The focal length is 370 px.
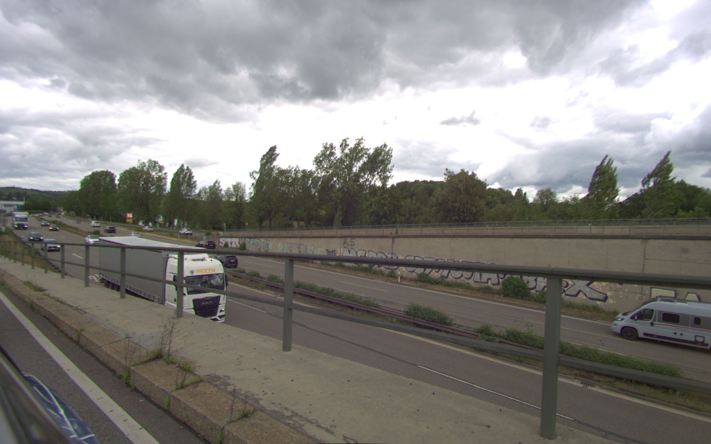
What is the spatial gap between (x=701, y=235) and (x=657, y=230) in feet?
23.2

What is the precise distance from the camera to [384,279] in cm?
3968

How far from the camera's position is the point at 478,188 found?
146 ft

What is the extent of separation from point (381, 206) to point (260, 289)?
86.4 feet

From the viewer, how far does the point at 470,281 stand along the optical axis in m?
34.9

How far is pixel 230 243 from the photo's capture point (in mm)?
65549

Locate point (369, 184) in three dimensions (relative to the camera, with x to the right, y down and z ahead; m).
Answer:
(3.45, -6.45, 66.93)

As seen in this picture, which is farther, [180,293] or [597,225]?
[597,225]

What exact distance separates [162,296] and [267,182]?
52.2 metres

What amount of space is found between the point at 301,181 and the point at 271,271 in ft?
76.3

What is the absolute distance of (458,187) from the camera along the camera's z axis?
45.4 m

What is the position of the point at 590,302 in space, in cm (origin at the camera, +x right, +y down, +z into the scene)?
(1853, 616, 2852)

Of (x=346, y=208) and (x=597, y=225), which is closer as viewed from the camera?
(x=597, y=225)

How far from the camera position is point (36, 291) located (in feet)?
26.9

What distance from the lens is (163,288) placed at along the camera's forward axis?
69.4ft

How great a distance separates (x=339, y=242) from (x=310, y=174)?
2777 cm

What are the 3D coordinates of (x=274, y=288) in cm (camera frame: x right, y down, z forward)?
(-637, 558, 3141)

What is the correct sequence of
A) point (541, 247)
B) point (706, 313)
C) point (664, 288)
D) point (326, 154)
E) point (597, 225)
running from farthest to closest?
point (326, 154) > point (597, 225) > point (541, 247) > point (664, 288) > point (706, 313)

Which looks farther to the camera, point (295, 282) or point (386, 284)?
point (386, 284)

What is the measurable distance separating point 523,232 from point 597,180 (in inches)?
335

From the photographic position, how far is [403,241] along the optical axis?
40.0m

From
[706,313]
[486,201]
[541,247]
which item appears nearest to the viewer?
[706,313]

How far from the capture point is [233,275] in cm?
3605
